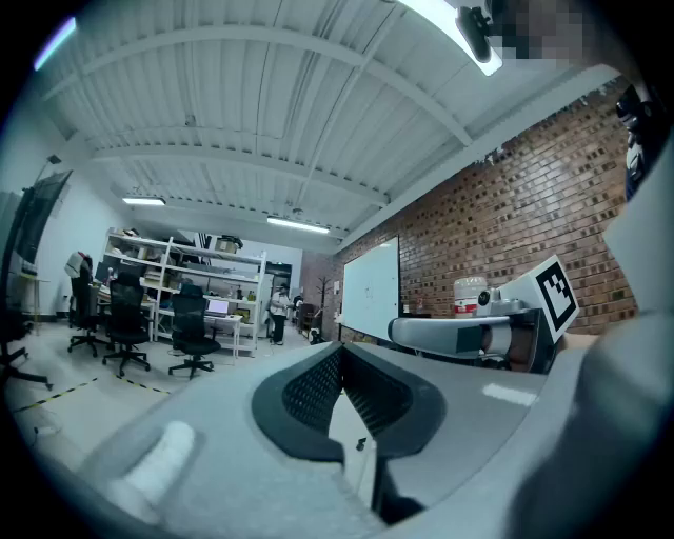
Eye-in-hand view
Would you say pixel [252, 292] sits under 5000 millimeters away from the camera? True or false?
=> true
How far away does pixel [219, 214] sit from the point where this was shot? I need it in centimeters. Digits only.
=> 272.0
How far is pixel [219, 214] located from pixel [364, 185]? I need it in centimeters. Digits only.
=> 285.5
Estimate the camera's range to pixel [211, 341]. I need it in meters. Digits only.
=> 1.540
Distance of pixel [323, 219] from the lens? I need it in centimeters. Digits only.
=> 328.1
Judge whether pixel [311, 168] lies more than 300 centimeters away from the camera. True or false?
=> false
